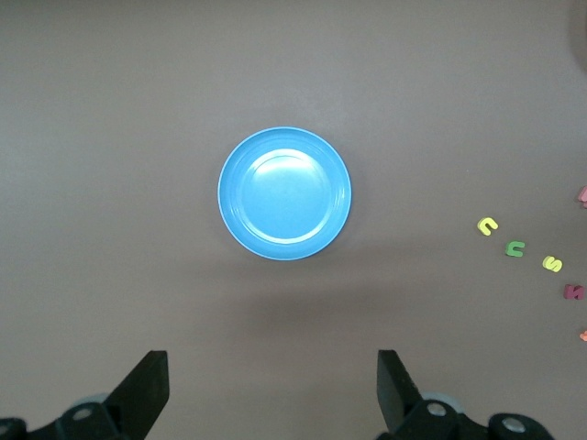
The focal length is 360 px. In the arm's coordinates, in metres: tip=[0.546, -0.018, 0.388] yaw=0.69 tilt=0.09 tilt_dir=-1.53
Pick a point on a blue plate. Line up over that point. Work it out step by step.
Blue plate: at (284, 185)
Going straight down, the gripper lands at: (302, 225)
Error right in the picture ≈ -0.026 m
Error up in the picture ≈ 0.061 m
Picture right, in the arm's axes = (cos(yaw), sin(yaw)) = (cos(0.69), sin(0.69)) = (0.771, 0.637)
Picture up, in the arm's axes = (-sin(yaw), cos(yaw)) = (-0.637, 0.771)
Move = error right × picture right + error up × picture up = -0.026 × (0.771, 0.637) + 0.061 × (-0.637, 0.771) = (-0.059, 0.030) m
New position = tip + move = (0.546, -0.018) + (-0.059, 0.030) = (0.487, 0.012) m
Length of the move = √((-0.059)² + 0.030²) = 0.066 m
Already lined up (within 0.02 m)? 0.066 ≥ 0.02, so no
